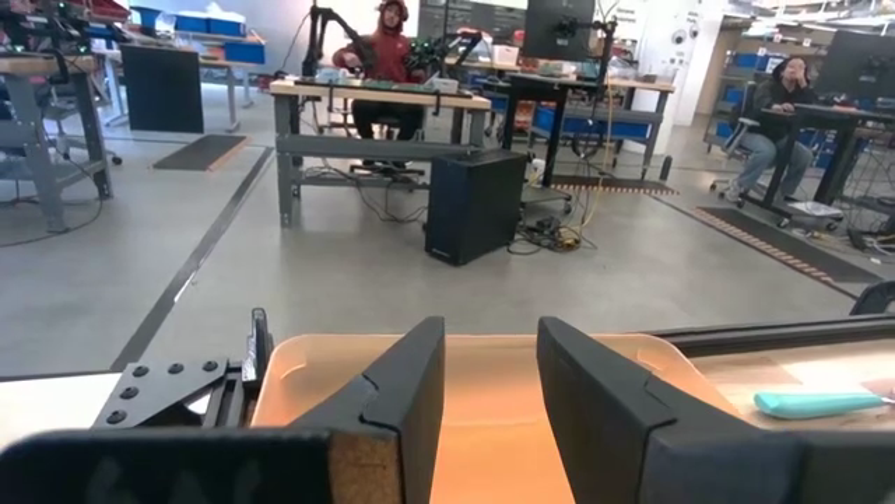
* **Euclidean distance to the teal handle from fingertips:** 13.8 in
